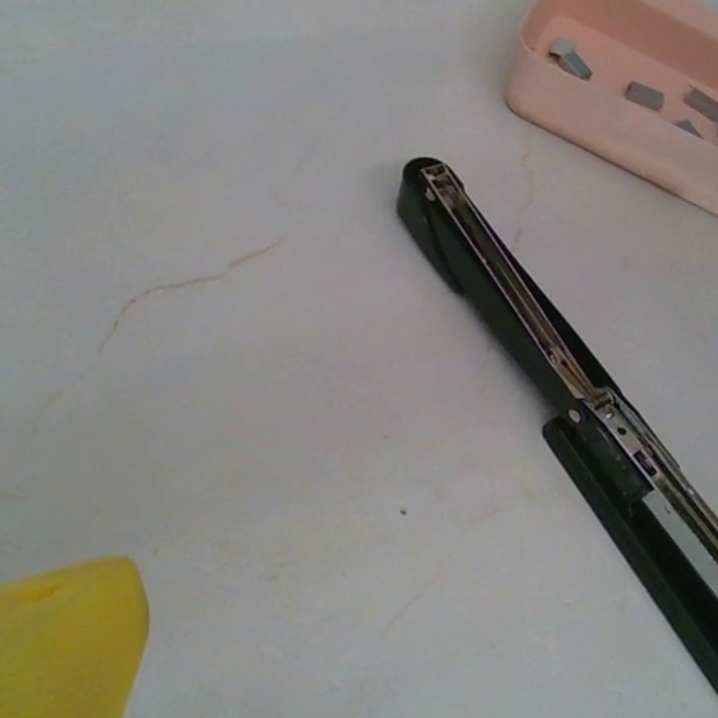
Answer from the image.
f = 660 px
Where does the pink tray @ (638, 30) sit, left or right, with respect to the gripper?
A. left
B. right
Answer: B. right
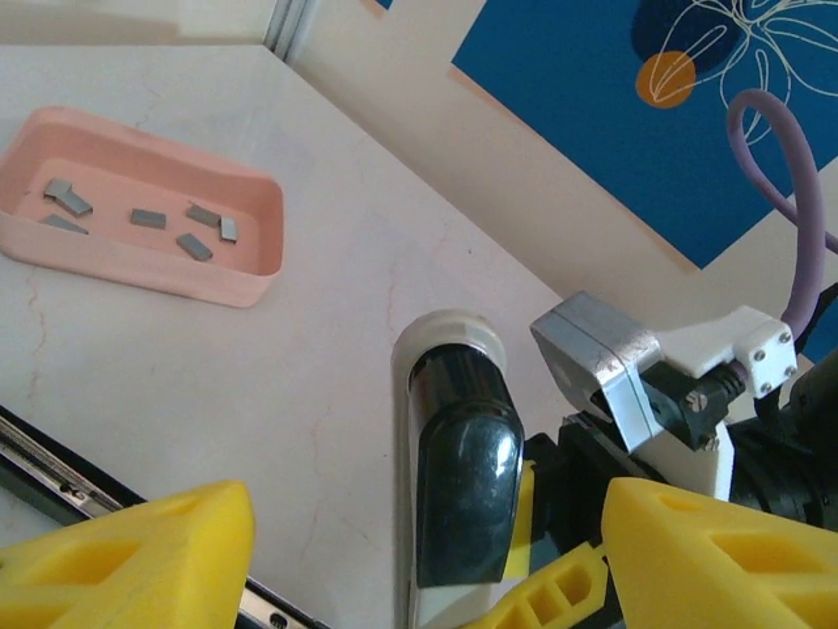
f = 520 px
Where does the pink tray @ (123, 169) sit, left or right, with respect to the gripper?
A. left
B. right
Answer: A. left
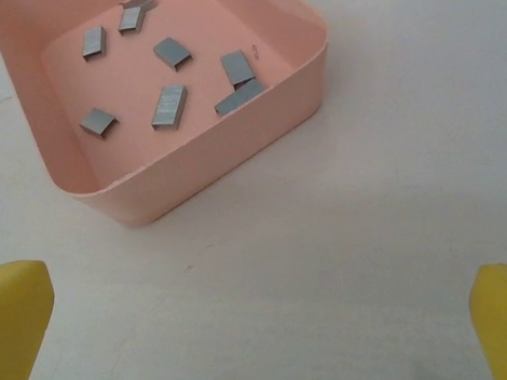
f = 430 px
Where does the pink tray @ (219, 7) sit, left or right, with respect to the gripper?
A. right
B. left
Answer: B. left
